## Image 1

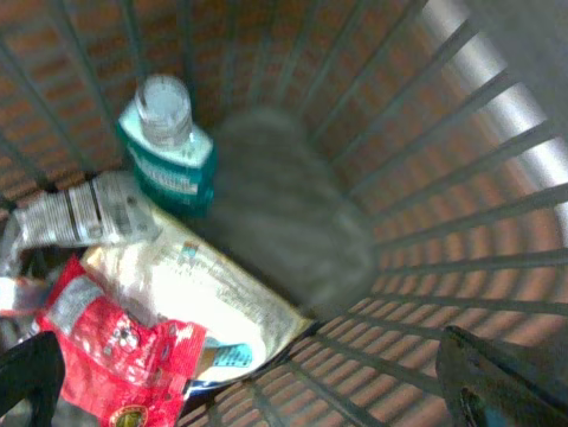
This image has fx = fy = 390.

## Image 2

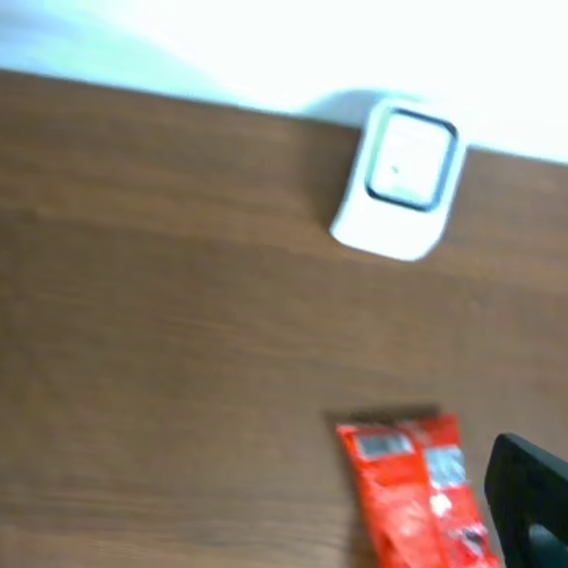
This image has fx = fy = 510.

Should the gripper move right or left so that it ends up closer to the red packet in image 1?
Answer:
Left
